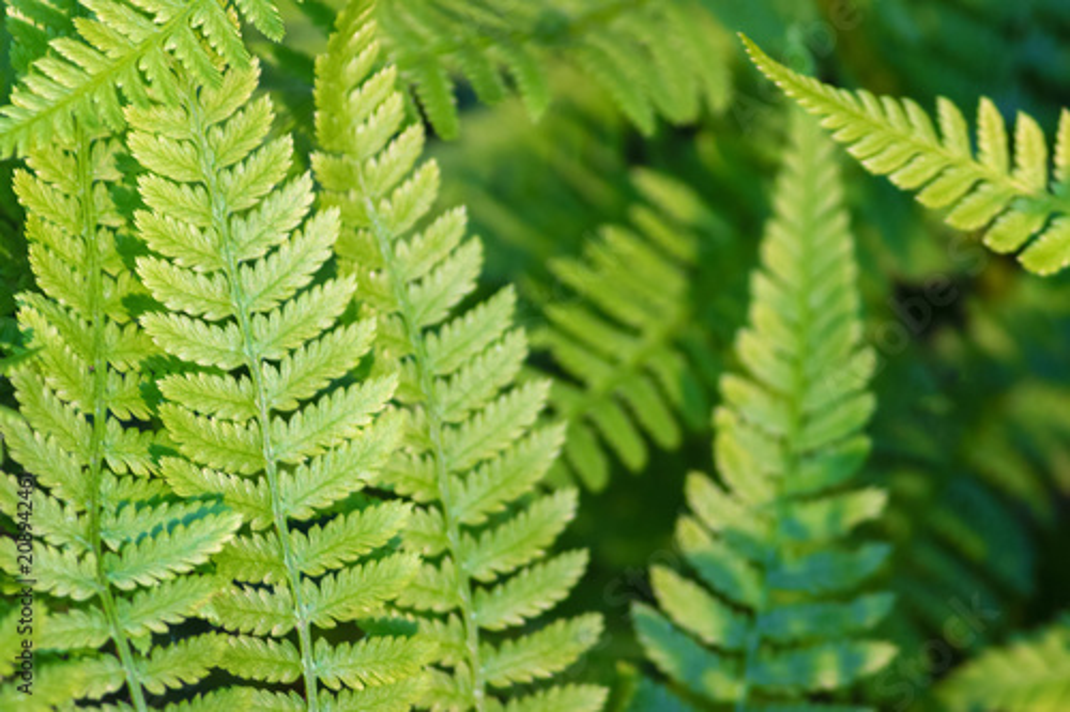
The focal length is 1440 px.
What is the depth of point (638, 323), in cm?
74.7
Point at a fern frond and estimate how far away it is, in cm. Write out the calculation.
Pixel: (784, 482)
Edges: (754, 708), (814, 127)
Apparent span = sqrt((814 - 754)^2 + (708 - 127)^2) = 584 px
Real span ≈ 23.0 cm
Depth = focal length * real span / apparent span = 1440 * 23.0 / 584 = 56.7 cm
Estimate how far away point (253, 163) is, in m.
0.43
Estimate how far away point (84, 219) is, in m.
0.44
